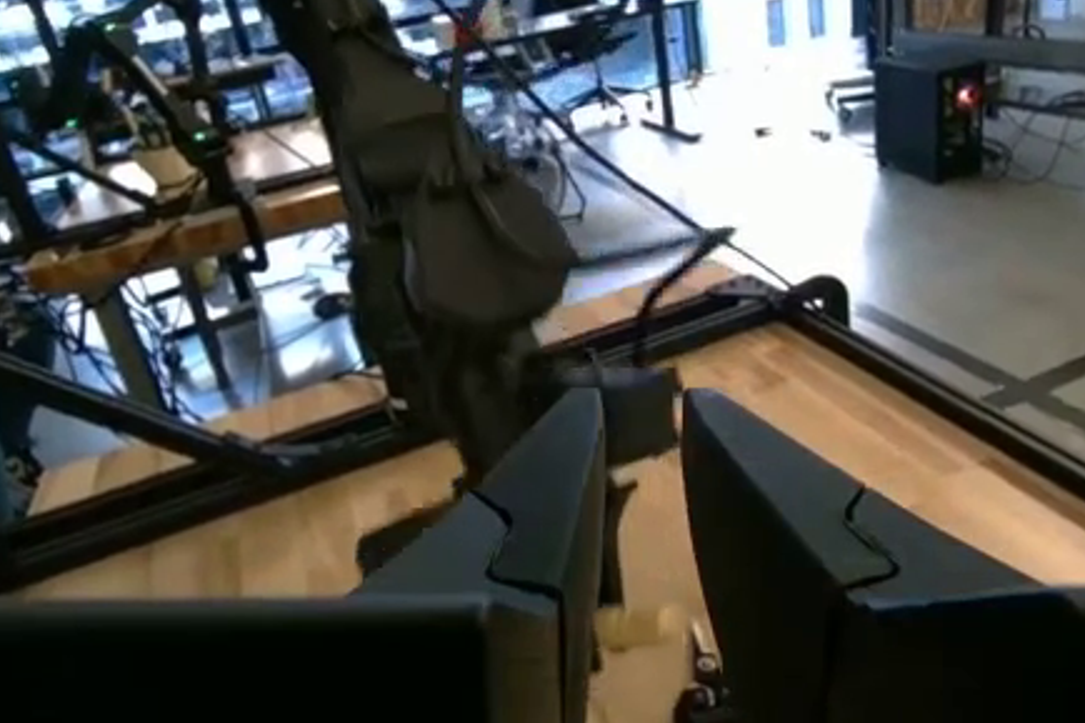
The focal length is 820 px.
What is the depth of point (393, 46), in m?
0.453
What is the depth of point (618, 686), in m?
0.463
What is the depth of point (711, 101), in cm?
506.0
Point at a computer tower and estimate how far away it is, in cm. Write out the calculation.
Pixel: (928, 83)
Endpoints: (931, 53), (931, 181)
Size in the image = 181 - 53 = 128 px
Actual size ≈ 52.5 cm
Depth = focal length × actual size / size in the image = 820 × 52.5 / 128 = 336.3 cm
